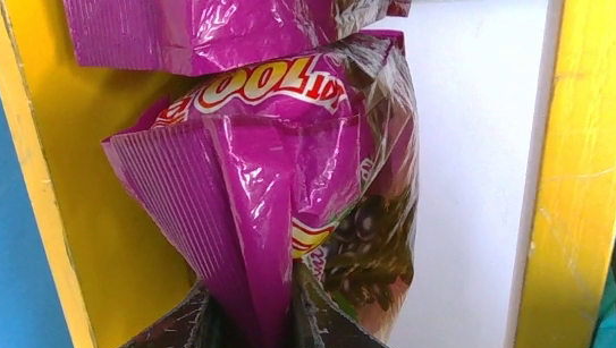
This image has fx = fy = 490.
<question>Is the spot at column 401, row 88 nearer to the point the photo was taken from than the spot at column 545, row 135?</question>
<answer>no</answer>
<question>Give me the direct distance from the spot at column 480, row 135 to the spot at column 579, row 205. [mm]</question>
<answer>491 millimetres</answer>
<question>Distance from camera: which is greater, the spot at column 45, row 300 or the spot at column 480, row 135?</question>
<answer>the spot at column 480, row 135</answer>
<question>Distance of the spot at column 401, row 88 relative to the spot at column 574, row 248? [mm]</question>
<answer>103 millimetres</answer>
